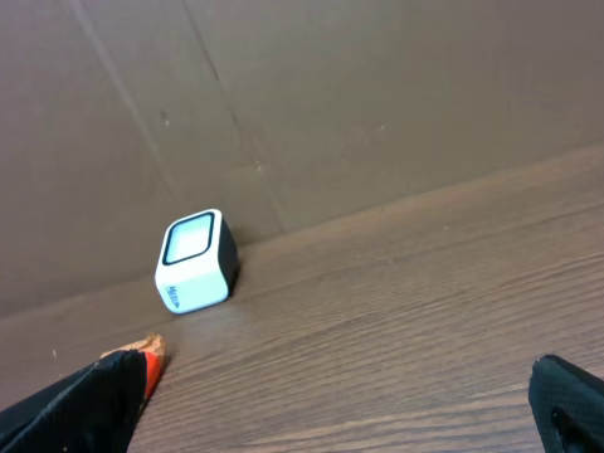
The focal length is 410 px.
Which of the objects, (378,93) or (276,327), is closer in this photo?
(276,327)

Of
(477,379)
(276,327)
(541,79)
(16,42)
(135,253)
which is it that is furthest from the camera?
(135,253)

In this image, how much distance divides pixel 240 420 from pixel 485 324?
224 mm

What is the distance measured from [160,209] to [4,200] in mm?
265

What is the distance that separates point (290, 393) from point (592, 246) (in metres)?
0.317

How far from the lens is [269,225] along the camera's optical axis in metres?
0.673

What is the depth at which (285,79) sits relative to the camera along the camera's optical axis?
57.0 cm

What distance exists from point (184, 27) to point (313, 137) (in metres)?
0.226

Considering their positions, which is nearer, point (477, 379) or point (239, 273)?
point (477, 379)

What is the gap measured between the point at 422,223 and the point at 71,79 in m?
0.537

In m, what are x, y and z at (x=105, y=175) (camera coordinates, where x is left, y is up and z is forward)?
(0.309, 0.081, 0.672)

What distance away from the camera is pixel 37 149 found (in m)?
0.666

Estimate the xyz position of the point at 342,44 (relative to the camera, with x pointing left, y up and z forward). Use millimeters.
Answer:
(-56, 243, 539)

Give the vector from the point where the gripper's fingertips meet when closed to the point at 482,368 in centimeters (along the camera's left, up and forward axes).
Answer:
(-13.0, -7.4, 20.7)

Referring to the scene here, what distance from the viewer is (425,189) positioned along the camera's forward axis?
0.611m

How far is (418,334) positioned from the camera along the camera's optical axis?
1.175ft

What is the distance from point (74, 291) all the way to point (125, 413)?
79.3 cm

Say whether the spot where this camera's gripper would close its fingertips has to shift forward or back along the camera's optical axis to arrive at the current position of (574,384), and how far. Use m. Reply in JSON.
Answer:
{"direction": "back", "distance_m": 0.021}

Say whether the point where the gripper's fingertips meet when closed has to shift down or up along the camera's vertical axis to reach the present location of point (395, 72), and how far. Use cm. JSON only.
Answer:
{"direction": "up", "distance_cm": 24.4}

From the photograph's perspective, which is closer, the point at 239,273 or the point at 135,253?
the point at 239,273

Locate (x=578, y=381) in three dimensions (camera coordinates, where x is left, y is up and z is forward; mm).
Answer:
(-53, -30, 73)

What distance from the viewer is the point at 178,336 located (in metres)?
0.515

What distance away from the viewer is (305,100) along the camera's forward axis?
1.896 feet

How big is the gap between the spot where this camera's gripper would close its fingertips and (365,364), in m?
0.276

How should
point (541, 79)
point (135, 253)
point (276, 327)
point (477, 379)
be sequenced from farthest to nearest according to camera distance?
point (135, 253) → point (541, 79) → point (276, 327) → point (477, 379)

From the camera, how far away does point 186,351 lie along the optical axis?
476 mm

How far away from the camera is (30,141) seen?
2.173ft
